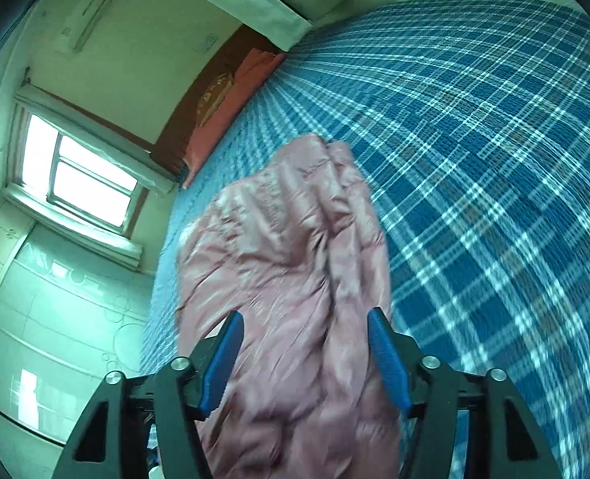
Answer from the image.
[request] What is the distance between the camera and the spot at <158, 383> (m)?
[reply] 0.062 m
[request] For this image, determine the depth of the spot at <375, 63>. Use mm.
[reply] 323 mm
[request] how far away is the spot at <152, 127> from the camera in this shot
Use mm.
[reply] 1606 mm
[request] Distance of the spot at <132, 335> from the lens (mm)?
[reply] 1859 mm
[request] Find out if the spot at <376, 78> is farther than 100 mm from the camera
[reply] yes
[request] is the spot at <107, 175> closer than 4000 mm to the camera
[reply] yes
